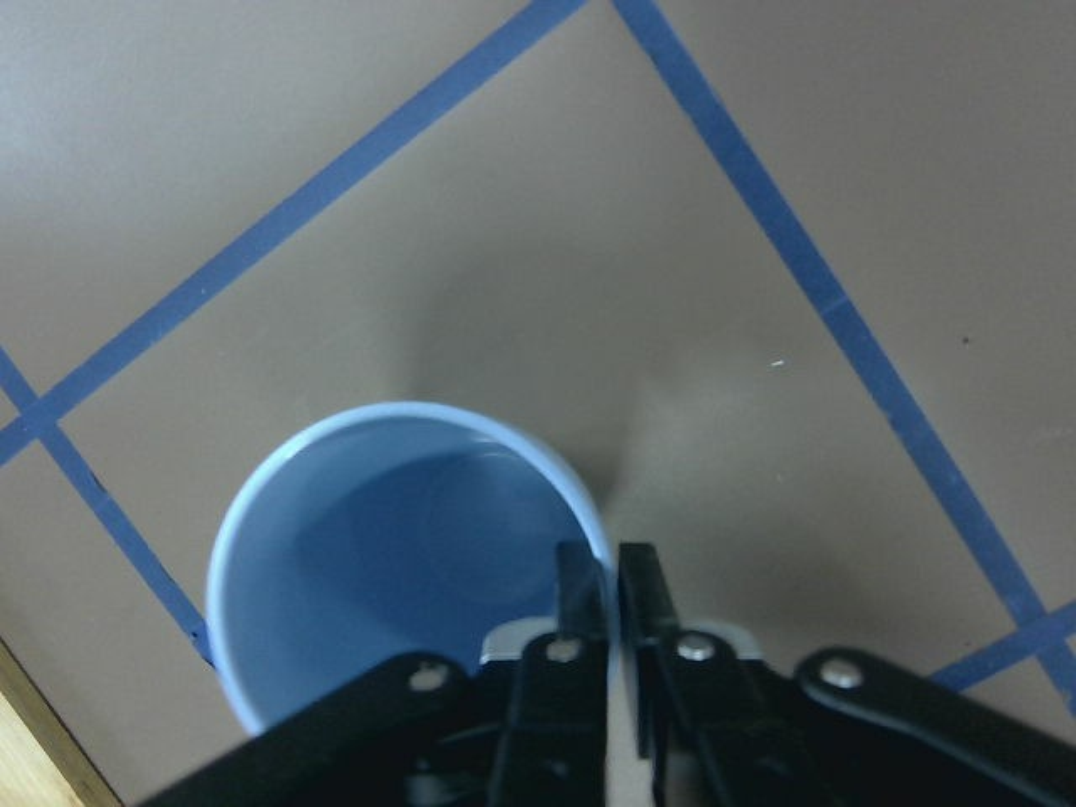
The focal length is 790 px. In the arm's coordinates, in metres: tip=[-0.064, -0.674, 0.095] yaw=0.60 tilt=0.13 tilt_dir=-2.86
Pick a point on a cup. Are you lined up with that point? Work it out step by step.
Cup: pixel (400, 528)
Going straight down, the gripper lands at: (608, 590)
Gap right in the image ≈ -0.069 m
Gap up in the image ≈ -0.014 m (measured in the arm's xy plane; from this camera angle, the point appears above the landing spot)
Image right, in the arm's axes = (cos(yaw), sin(yaw)) = (cos(0.60), sin(0.60)) = (0.825, 0.565)
Image up, in the arm's axes = (-sin(yaw), cos(yaw)) = (-0.565, 0.825)
Move = gap right × image right + gap up × image up = -0.069 × (0.825, 0.565) + (-0.014) × (-0.565, 0.825) = (-0.049, -0.051) m
Goal = tip + move = (-0.064, -0.674) + (-0.049, -0.051) = (-0.113, -0.725) m
Distance to move = √((-0.049)² + (-0.051)²) = 0.071 m
Lined up (within 0.02 m)? 0.071 ≥ 0.02, so no
